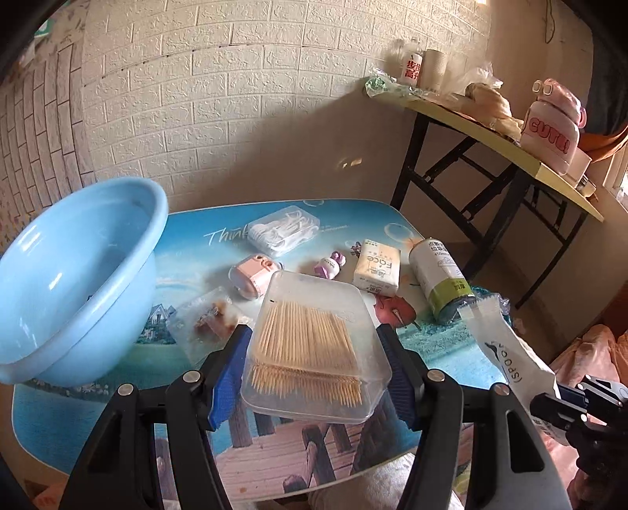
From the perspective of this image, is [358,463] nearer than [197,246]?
Yes

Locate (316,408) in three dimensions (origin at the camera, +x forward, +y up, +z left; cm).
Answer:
(9.4, -6.3, -0.1)

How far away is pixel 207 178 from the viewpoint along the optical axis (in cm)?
68.5

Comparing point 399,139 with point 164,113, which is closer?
point 164,113

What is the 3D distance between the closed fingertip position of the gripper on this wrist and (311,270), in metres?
0.140

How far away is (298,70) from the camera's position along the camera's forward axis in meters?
0.511

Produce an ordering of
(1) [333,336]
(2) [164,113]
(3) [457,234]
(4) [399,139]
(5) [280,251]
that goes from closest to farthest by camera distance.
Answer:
(1) [333,336] → (5) [280,251] → (2) [164,113] → (4) [399,139] → (3) [457,234]

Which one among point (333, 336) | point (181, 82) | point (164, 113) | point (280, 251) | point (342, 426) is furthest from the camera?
point (164, 113)

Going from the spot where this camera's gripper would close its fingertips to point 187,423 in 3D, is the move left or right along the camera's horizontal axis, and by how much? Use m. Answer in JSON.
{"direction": "left", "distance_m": 0.036}

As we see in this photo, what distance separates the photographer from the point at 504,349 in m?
0.106

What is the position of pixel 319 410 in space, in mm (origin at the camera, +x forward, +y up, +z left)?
(94, -64, -3)

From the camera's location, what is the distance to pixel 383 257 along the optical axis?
0.261 meters

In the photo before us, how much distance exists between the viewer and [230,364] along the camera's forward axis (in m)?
0.083

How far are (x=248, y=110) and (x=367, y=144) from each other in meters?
0.402

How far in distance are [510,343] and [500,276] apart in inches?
57.20

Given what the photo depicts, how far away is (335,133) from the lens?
0.681 meters

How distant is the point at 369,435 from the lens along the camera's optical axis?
0.143 m

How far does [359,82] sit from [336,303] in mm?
727

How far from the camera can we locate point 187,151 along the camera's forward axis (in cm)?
60.3

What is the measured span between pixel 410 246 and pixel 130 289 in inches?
13.02

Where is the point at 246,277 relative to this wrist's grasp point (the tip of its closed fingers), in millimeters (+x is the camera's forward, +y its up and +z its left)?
(82, 25, 60)

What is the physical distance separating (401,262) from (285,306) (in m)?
0.212

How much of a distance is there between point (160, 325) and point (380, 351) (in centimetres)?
19.3

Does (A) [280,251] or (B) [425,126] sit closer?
(A) [280,251]

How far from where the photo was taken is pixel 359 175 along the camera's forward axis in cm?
80.8

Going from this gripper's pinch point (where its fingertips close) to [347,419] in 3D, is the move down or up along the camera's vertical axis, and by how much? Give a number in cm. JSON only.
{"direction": "down", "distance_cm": 3.6}

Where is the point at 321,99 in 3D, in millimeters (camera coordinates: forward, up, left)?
(591, 491, -23)
